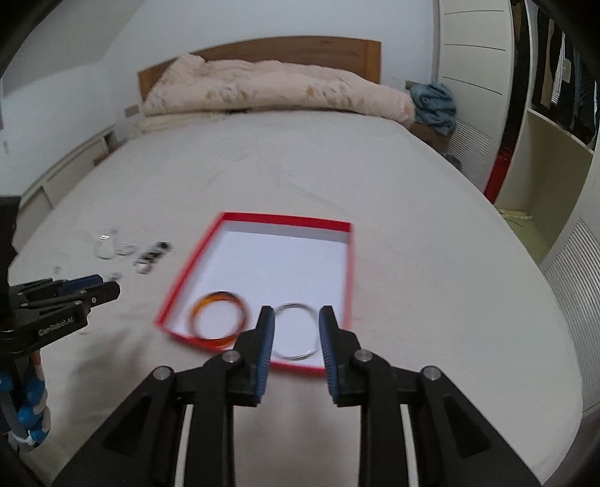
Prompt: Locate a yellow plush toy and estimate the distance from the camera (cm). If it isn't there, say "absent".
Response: absent

Prompt: Point to the folded quilt, then give the depth in cm. If it isn't there, say "absent".
Response: (278,90), 96.9 cm

